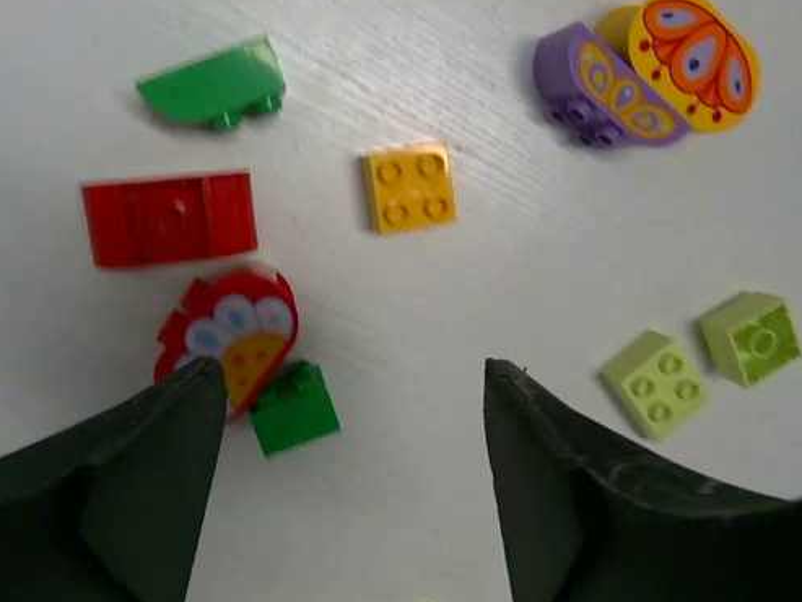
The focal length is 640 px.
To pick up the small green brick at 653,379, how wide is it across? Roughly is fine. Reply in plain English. To fit around the small green brick at 653,379, the fingers should spread 0.04 metres.
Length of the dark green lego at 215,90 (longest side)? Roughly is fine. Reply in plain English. The actual length of the dark green lego at 215,90 is close to 0.04 metres.
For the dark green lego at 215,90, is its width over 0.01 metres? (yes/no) Yes
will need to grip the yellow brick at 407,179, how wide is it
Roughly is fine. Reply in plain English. Edge to edge, the yellow brick at 407,179 spans 0.03 metres.
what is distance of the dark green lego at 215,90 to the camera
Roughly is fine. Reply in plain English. Measured from the camera, the dark green lego at 215,90 is 0.22 metres away.
